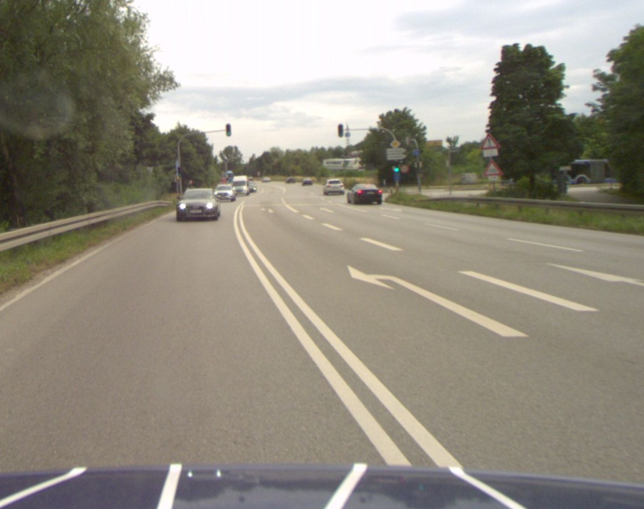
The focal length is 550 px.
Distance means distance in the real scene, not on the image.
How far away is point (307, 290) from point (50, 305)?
154 inches

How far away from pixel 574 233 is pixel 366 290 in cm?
1261

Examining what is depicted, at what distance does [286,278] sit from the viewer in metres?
9.94

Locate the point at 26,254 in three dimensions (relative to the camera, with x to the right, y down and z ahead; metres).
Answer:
(-6.28, 0.08, 10.51)

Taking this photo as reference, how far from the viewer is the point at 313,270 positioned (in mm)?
10816

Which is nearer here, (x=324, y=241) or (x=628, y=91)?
(x=324, y=241)

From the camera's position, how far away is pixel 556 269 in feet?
38.7

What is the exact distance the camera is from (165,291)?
847 centimetres

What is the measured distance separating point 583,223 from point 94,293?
17.2 meters

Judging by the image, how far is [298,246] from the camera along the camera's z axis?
48.7 ft

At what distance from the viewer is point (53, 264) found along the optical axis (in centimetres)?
1003

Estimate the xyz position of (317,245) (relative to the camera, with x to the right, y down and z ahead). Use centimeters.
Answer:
(-31, -27, 1524)

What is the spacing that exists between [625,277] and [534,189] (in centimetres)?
3308

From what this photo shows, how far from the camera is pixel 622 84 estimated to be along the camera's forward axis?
36823 mm

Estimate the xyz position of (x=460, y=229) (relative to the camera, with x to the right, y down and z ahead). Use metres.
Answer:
(4.42, -0.99, 20.99)

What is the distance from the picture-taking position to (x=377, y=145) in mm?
77104

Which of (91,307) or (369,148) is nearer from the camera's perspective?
(91,307)

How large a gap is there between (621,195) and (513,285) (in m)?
42.4

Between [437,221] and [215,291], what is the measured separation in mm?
17198

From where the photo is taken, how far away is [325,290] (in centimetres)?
890

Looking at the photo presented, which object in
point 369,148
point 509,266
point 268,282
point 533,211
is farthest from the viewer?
point 369,148

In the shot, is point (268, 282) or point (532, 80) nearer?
point (268, 282)

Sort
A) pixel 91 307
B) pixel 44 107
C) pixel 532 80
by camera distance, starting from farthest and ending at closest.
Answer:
pixel 532 80
pixel 44 107
pixel 91 307
